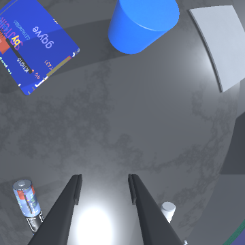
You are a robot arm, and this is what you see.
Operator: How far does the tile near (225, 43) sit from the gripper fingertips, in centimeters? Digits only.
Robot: 17.4
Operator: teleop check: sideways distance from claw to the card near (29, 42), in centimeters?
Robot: 5.9 to the left
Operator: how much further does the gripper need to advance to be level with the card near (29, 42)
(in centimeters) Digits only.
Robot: 3.3
